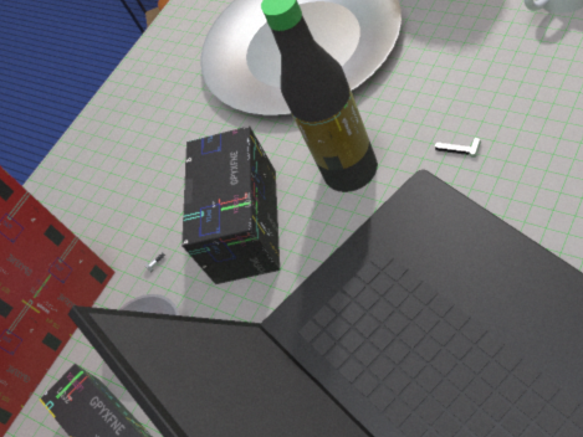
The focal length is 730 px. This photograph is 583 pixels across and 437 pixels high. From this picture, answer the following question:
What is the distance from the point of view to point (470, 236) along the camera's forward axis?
667mm

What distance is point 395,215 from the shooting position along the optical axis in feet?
2.32

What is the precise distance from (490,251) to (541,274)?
51 millimetres

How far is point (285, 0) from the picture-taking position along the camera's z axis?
1.922ft

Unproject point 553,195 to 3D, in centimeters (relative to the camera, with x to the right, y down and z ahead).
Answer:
(24.9, -2.2, 67.5)

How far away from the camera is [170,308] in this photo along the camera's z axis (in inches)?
28.65

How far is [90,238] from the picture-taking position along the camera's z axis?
0.83 metres

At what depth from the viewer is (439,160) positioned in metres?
0.74

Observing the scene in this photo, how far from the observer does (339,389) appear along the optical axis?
630 millimetres

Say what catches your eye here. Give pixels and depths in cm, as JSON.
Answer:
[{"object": "hex key", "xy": [460, 149], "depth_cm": 72.8}, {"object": "plate", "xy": [333, 16], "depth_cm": 90.1}]

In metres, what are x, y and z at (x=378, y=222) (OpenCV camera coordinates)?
(0.085, 0.004, 0.708)

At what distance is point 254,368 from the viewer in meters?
0.59
